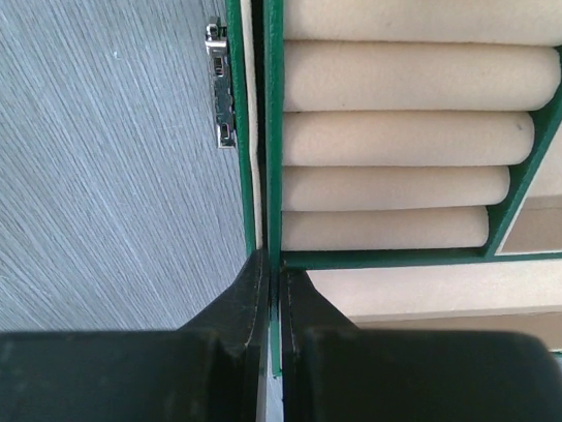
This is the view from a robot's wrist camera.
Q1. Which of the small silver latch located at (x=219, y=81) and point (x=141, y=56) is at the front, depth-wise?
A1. small silver latch located at (x=219, y=81)

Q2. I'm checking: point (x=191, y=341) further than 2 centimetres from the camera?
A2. yes

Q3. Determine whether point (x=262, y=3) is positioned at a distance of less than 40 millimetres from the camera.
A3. no

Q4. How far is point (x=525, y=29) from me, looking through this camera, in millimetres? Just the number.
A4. 99

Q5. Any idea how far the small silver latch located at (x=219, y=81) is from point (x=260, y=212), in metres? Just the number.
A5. 0.046

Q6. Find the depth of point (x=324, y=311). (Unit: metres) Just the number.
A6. 0.089

